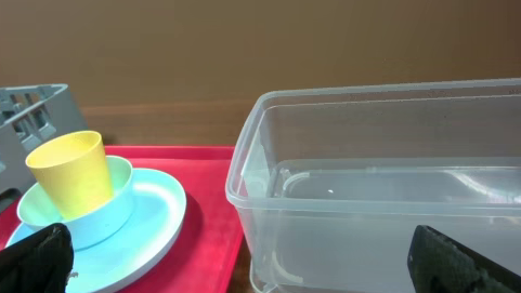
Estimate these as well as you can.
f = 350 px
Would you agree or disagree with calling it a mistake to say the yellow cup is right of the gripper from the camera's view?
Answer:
agree
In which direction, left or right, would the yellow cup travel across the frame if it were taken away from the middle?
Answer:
left
